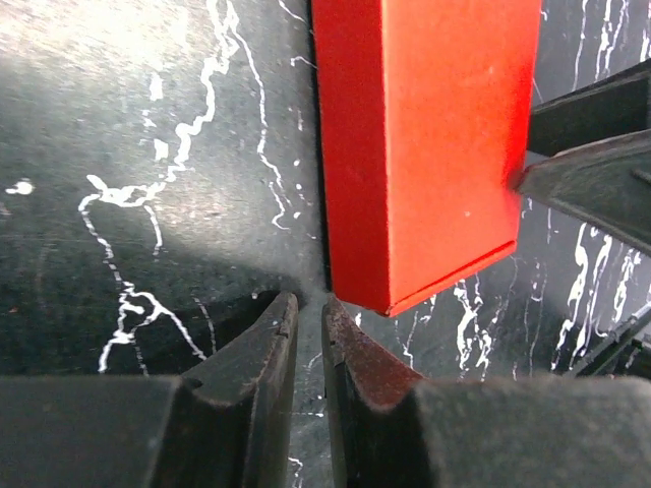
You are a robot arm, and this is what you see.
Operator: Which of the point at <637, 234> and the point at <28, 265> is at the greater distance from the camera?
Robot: point at <637, 234>
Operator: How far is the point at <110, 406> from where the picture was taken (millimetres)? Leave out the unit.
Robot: 32
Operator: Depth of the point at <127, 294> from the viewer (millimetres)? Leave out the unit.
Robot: 114
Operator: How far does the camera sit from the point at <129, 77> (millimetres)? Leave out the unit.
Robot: 102
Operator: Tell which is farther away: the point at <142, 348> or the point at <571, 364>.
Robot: point at <571, 364>
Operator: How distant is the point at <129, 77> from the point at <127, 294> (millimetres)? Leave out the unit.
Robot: 54
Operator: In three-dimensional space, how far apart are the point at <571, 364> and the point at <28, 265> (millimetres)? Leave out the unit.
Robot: 383
